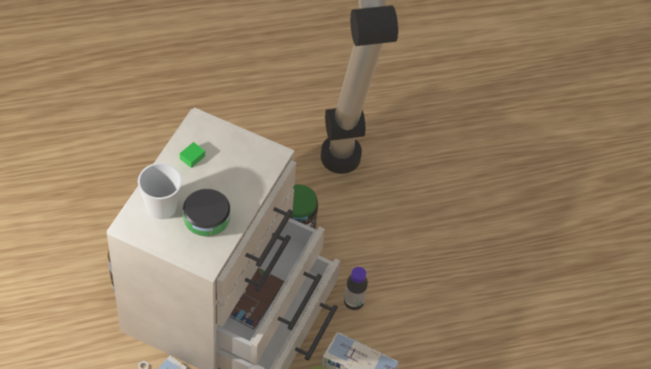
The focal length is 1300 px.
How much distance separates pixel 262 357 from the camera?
2.602 m

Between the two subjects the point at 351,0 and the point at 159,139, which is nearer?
the point at 159,139

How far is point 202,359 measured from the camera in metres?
2.552

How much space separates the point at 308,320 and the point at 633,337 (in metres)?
0.680

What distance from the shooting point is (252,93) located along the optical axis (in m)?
2.991

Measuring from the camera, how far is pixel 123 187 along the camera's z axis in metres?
2.824

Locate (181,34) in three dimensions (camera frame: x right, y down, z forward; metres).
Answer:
(-0.340, -0.352, 3.075)

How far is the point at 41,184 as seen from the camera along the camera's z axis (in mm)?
2813

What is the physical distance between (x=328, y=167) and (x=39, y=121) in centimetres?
65.3

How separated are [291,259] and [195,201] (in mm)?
360

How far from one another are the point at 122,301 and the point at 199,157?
0.334m

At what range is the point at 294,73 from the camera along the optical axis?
3.032 m

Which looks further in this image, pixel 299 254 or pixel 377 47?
pixel 299 254

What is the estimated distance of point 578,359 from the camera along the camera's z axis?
8.729 ft

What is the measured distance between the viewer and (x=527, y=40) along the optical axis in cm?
313.7

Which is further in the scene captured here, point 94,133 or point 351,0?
point 351,0

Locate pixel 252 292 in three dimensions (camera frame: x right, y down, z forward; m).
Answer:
(-0.144, 0.213, 2.569)
